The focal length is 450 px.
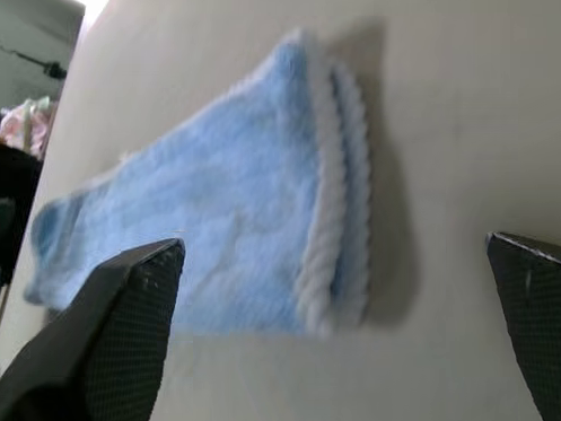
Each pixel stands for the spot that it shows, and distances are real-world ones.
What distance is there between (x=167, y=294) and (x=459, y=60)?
9.6 cm

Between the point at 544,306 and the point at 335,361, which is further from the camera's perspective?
the point at 335,361

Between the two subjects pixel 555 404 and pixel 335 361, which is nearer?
pixel 555 404

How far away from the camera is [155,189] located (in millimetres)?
251

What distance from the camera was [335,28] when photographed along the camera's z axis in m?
0.166

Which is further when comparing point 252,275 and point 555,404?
point 252,275

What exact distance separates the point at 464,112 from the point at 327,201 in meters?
0.044

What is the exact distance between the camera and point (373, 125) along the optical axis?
0.139 m

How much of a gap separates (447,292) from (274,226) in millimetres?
63

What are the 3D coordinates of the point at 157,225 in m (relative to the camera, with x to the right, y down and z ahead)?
(-0.065, 0.008, 0.239)

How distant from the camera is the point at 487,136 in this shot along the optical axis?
0.107 m

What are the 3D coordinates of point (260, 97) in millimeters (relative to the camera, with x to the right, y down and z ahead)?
(-8, -43, 172)

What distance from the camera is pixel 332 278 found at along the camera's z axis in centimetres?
12.3

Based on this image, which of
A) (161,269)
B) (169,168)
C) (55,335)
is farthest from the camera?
(169,168)

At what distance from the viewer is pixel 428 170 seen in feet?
0.393

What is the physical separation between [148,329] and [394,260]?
0.071 metres

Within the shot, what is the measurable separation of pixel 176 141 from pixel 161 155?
0.065 feet

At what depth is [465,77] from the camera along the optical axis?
11.6cm

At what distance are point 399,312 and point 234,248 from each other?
2.84 inches

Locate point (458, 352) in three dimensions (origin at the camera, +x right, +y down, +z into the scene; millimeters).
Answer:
(42, 33, 101)

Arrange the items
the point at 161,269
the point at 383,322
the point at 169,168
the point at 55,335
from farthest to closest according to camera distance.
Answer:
the point at 169,168
the point at 383,322
the point at 161,269
the point at 55,335

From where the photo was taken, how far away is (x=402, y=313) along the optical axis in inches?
4.60

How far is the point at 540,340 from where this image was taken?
0.250ft
